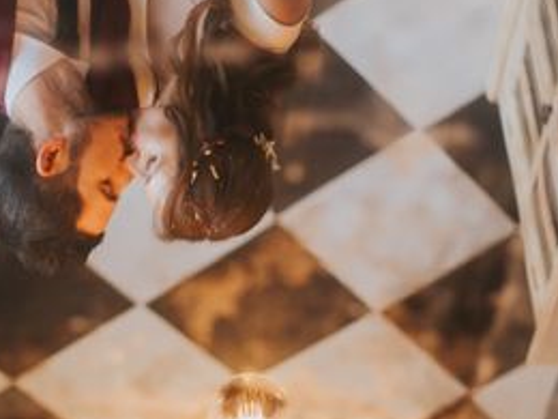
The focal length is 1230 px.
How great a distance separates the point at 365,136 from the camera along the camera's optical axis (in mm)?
2491

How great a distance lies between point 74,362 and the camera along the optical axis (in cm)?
272

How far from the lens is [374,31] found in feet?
7.73

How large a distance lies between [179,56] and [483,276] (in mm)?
921

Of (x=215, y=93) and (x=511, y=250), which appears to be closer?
(x=215, y=93)

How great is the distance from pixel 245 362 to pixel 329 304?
9.4 inches

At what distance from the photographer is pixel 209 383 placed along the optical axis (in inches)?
111

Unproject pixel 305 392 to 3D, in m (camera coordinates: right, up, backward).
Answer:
(0.06, -0.43, -2.88)

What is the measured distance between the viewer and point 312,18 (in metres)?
2.31

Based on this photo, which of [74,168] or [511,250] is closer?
[74,168]

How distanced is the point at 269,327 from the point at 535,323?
2.03 feet

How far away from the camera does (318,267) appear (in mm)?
2669

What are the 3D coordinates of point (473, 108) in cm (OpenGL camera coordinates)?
(38, 20, -250)

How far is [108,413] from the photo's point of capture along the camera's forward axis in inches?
112

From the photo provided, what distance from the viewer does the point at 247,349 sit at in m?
2.77

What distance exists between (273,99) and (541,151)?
54cm

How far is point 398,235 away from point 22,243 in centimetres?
80

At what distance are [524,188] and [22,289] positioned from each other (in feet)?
3.48

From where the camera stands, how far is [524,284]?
2790 mm

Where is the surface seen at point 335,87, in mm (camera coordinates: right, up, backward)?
(108, 236, -2410)
